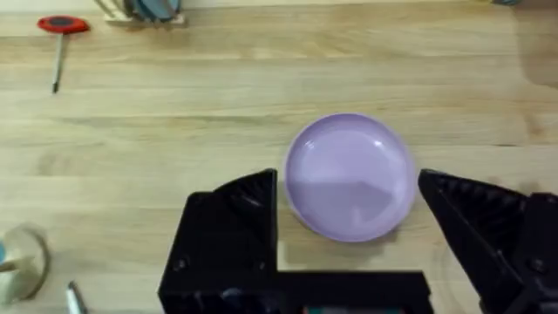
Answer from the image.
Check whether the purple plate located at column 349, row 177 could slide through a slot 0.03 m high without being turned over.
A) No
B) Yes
B)

